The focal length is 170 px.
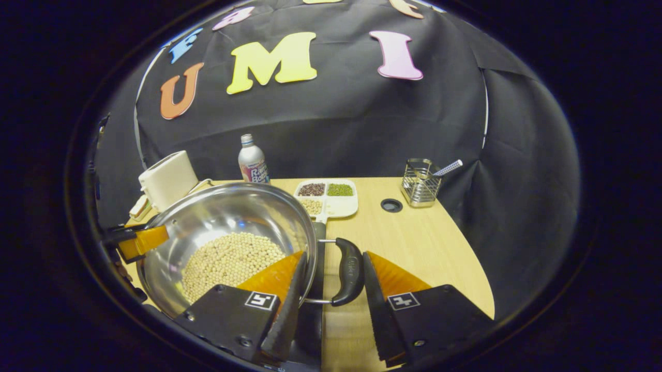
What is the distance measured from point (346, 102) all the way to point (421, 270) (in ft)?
1.872

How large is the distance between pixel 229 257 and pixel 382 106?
62.3cm

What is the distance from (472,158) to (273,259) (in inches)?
32.83

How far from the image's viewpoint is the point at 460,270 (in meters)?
0.187

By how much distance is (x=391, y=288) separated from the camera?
79 mm

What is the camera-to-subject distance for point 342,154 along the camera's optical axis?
1.973 ft

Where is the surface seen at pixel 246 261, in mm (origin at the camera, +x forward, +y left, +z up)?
(185, 116, -110)

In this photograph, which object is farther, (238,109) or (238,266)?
(238,109)

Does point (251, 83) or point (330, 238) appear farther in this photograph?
point (251, 83)

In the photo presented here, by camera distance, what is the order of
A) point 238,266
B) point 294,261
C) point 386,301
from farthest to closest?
point 238,266, point 294,261, point 386,301

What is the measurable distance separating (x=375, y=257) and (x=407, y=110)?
576mm

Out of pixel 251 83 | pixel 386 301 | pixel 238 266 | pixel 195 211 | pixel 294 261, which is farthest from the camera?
pixel 251 83

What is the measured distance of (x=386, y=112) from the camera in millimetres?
499

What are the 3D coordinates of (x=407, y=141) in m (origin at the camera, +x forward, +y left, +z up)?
(0.552, -0.283, 0.207)

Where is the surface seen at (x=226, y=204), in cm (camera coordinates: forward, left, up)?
(23.0, 17.3, -2.8)

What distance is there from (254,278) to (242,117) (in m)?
0.635

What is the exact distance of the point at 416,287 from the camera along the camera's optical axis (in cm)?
7.5

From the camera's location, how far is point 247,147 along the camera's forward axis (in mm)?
332

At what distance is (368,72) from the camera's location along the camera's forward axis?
1.373 feet

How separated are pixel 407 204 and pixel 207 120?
79.4cm

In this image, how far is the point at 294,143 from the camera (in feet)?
1.901

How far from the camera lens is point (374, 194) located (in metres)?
0.429

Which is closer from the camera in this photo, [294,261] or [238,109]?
[294,261]
